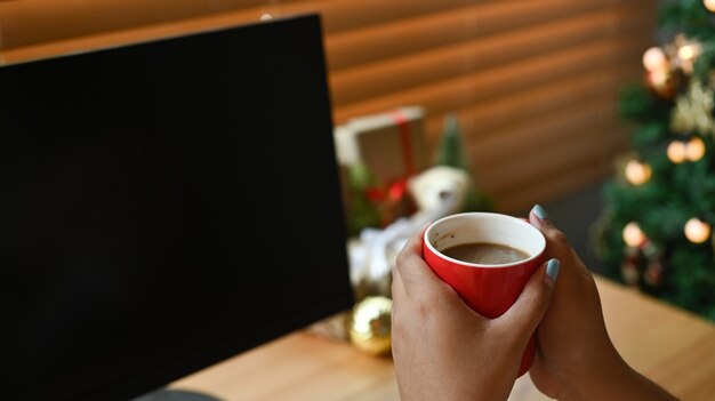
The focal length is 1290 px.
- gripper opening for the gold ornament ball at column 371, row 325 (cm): 5
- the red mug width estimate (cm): 7
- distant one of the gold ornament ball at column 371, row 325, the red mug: gold ornament ball
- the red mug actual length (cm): 11
